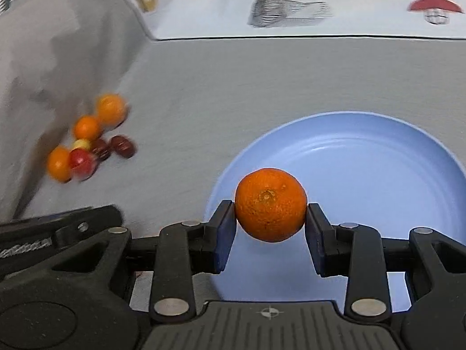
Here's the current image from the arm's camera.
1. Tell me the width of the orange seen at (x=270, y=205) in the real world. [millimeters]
30 mm
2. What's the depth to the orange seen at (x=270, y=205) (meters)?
0.132 m
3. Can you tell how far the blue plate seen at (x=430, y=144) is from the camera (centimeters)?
24.7 cm
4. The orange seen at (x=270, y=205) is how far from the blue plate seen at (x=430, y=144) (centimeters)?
17.3 cm
